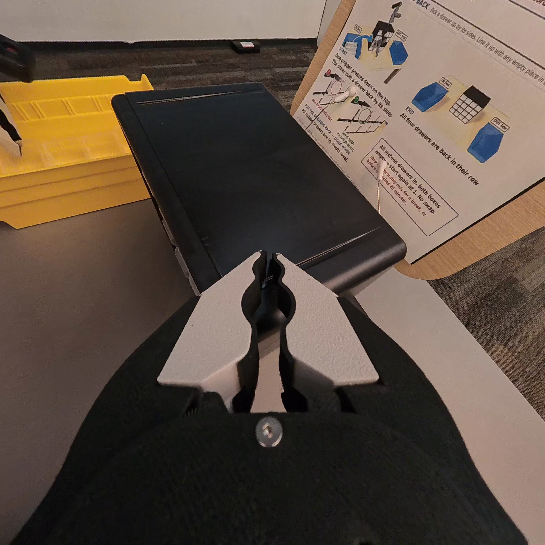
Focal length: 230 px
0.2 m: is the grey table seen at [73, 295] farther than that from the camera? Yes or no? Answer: yes
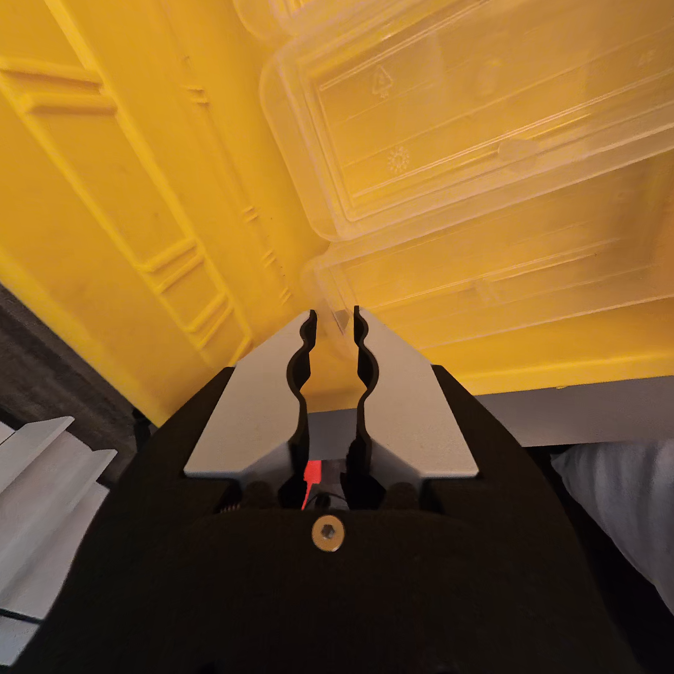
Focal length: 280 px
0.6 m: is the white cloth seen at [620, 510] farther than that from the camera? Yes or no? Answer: no
